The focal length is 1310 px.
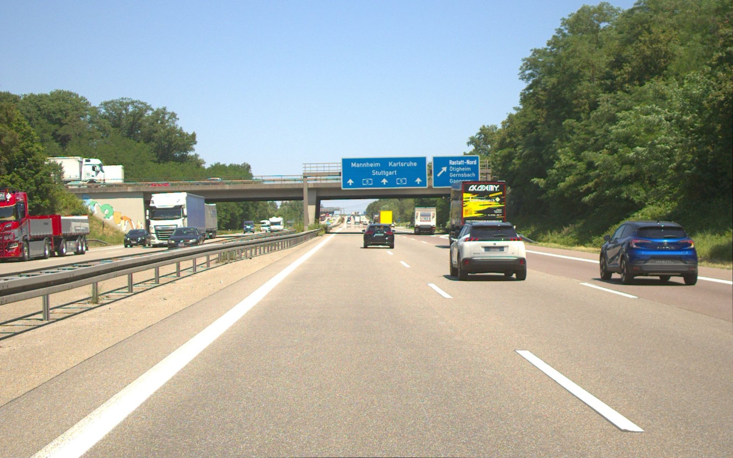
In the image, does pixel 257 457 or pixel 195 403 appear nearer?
pixel 257 457

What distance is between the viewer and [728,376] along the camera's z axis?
44.1 ft

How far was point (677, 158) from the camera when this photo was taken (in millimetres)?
67974

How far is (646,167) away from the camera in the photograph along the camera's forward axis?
68743mm

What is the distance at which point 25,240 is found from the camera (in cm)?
6554

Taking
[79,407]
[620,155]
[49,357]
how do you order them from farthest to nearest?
[620,155] > [49,357] > [79,407]

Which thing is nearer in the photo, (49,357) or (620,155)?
(49,357)

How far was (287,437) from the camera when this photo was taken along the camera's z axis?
9.46 meters

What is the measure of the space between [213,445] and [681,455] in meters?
3.19

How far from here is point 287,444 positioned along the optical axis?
9.04 metres

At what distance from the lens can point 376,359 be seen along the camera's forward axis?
1477 centimetres

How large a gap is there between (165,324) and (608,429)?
1115 centimetres

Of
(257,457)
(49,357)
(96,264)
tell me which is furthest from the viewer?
(96,264)

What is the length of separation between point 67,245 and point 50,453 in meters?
65.0

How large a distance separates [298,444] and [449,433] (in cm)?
123

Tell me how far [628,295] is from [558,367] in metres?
14.0

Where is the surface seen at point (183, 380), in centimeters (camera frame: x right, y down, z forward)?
(-177, 152, 1282)

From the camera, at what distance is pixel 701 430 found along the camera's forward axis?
9.86 metres

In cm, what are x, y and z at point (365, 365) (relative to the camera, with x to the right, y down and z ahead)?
(2, 152, 1426)

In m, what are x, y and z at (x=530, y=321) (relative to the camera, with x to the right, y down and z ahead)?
(2.60, 1.51, 20.43)

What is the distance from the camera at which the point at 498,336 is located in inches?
701

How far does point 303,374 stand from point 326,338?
412cm

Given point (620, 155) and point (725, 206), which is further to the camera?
point (620, 155)
